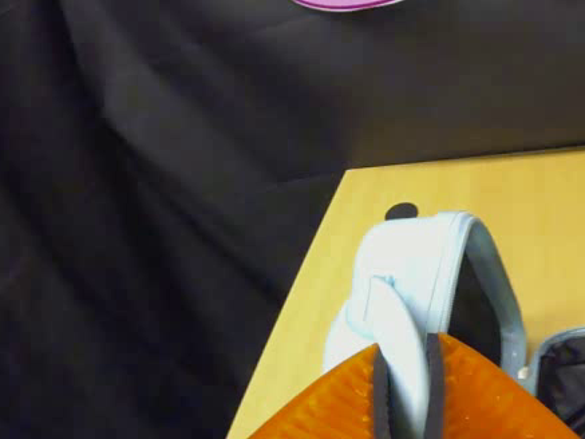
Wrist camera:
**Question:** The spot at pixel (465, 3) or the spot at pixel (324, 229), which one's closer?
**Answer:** The spot at pixel (465, 3).

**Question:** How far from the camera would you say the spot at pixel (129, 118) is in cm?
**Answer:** Around 74.6cm.

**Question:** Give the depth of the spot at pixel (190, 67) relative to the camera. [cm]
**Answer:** Around 68.0cm.

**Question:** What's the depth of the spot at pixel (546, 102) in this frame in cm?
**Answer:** Around 50.5cm.

